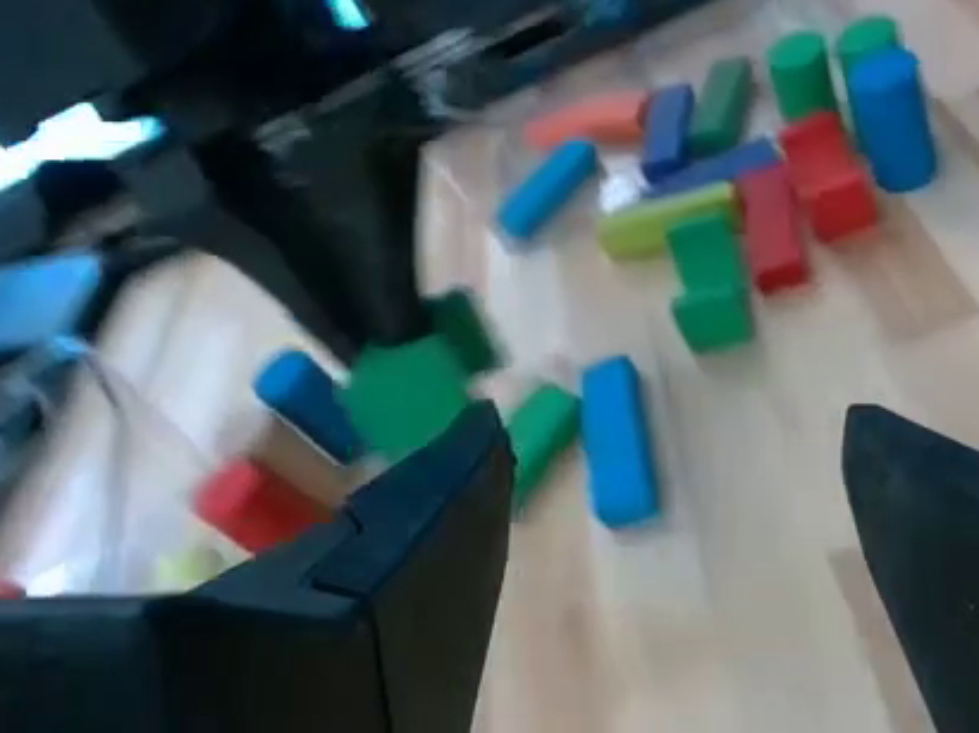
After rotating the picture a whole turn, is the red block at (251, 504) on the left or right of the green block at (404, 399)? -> left
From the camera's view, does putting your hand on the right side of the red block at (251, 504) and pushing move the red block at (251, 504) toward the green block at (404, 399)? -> no
